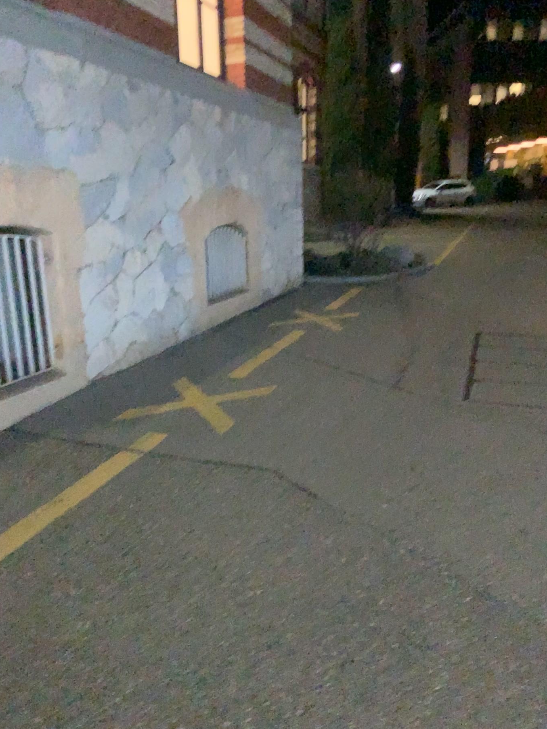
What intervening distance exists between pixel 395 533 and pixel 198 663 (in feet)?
3.66

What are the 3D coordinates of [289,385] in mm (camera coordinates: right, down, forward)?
(119, 154, 4758)

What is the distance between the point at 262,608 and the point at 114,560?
69 centimetres

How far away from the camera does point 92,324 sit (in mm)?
4906

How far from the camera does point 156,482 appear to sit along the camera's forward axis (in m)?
3.34

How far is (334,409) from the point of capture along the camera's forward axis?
4326 mm

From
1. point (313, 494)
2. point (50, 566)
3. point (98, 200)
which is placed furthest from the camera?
point (98, 200)

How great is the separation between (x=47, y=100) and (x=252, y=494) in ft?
9.62

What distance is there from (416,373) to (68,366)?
264 cm

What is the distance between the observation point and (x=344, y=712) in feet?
6.23

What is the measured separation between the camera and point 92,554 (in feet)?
8.79

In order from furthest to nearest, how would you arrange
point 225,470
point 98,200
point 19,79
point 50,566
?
point 98,200 > point 19,79 > point 225,470 > point 50,566

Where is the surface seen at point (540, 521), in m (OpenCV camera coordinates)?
(1.20, 0.71, 2.87)

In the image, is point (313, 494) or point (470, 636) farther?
point (313, 494)

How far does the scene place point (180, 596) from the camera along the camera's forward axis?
2407 millimetres

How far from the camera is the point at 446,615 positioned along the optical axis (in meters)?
2.29

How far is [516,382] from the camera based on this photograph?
4731 millimetres

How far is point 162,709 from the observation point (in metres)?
1.90

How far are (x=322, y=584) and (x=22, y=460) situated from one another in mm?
2034

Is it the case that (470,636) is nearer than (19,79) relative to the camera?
Yes

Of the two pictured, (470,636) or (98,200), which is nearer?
(470,636)

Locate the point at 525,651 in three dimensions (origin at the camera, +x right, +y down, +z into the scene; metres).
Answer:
(0.83, 0.95, 2.10)

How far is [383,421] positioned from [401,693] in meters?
2.29
